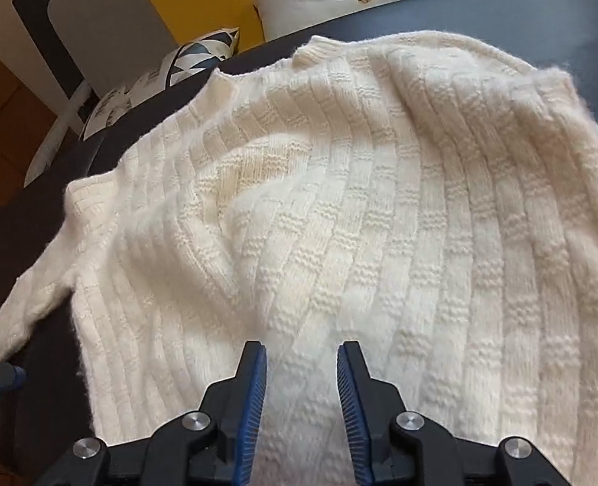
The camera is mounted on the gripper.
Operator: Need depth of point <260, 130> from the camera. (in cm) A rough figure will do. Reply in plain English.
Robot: In camera coordinates, point <260, 130> has a depth of 30 cm.
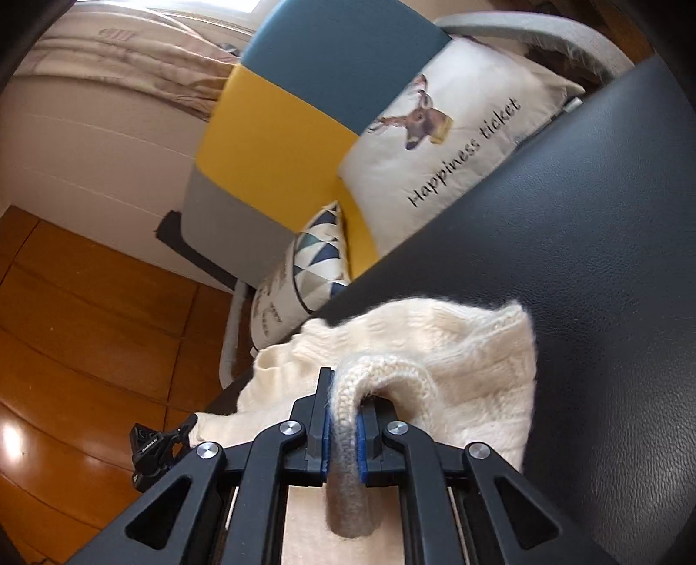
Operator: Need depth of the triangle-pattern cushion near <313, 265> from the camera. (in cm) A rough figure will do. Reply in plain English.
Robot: In camera coordinates, the triangle-pattern cushion near <313, 265> has a depth of 65 cm.
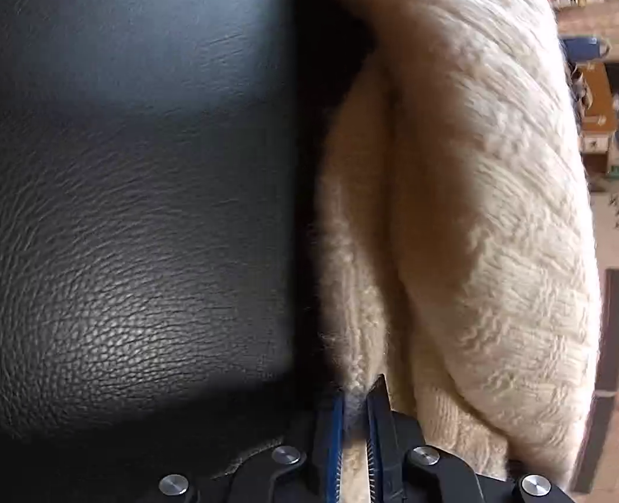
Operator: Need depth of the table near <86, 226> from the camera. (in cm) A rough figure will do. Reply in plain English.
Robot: In camera coordinates, the table near <86, 226> has a depth of 8 cm.
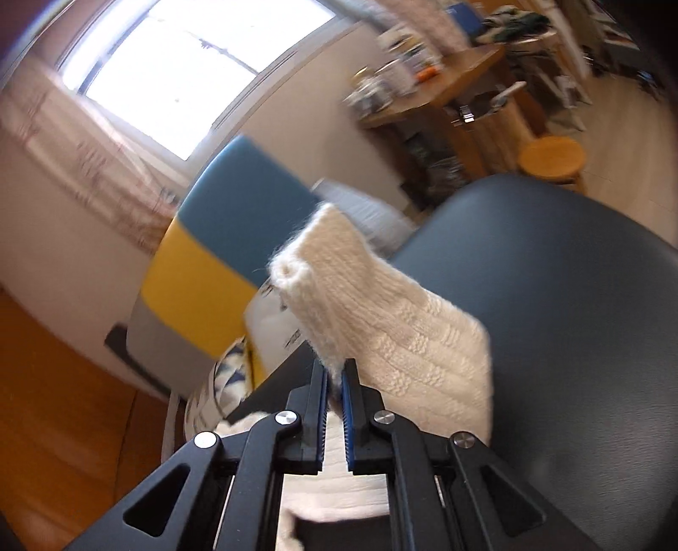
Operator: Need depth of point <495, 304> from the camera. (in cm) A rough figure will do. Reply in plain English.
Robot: In camera coordinates, point <495, 304> has a depth of 20 cm.
